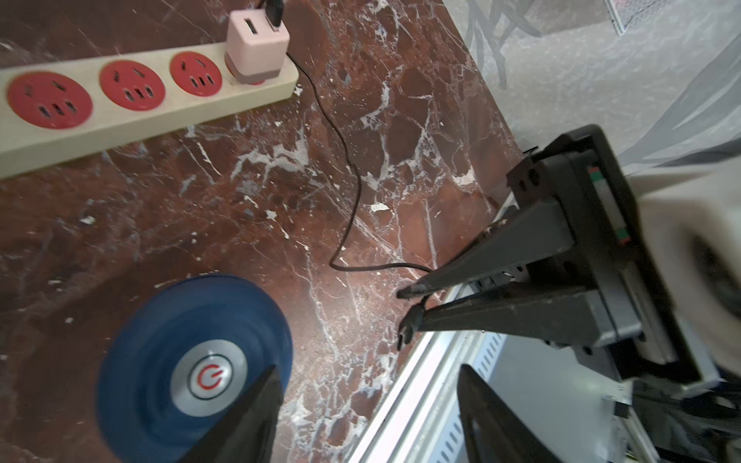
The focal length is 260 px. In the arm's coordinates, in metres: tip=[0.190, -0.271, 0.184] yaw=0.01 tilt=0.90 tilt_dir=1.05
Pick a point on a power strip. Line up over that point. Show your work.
Power strip: pixel (112, 119)
Going straight down, the gripper lands at: (265, 336)
Offset right in the image ≈ -0.124 m
Offset up in the image ≈ 0.142 m
Image right, in the arm's axes = (cos(yaw), sin(yaw)) = (cos(0.01), sin(0.01)) = (1.000, 0.010)
Image up, in the arm's axes = (-sin(yaw), cos(yaw)) = (-0.010, 1.000)
Move = offset right * image right + offset up * image up = -0.124 * (1.000, 0.010) + 0.142 * (-0.010, 1.000) = (-0.125, 0.141) m
Target = tip + move = (0.190, -0.271) + (-0.125, 0.141) = (0.065, -0.130) m
Distance to move = sqrt((-0.125)^2 + 0.141^2) = 0.188 m
Lined up before moving (within 0.02 m)? 0.188 >= 0.02, so no
